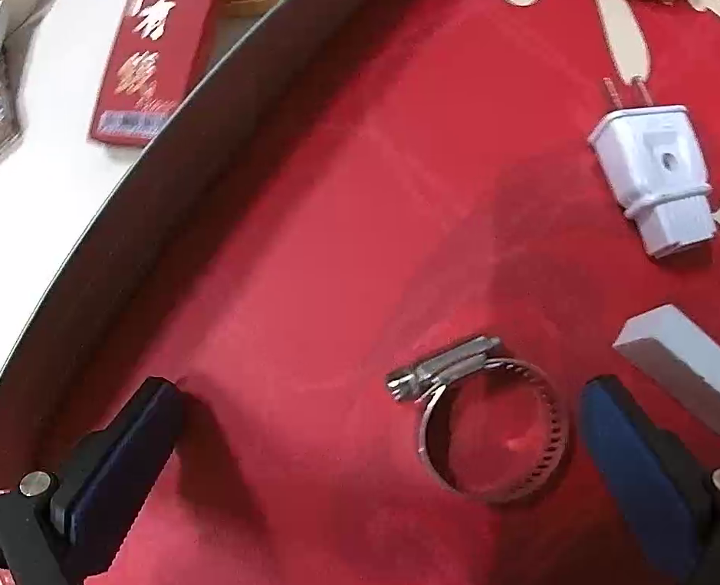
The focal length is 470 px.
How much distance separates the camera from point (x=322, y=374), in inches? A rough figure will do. That's 5 inches.
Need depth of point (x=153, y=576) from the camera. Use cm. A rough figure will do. Looks like 11 centimetres.
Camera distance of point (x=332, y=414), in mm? Depth: 114 millimetres.
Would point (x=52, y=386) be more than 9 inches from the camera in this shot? nope
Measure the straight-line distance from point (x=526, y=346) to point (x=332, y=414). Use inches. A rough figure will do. It's about 2 inches.
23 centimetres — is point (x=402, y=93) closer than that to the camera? yep
